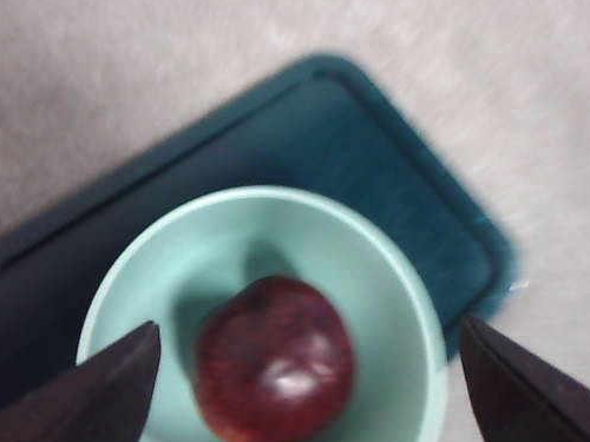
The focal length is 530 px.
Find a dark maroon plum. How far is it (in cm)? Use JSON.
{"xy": [275, 363], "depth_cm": 18.1}
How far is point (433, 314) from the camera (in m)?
0.261
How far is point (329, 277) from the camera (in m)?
0.228
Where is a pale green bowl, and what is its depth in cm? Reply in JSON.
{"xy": [236, 236], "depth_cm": 22.0}
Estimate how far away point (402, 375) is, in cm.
20.2
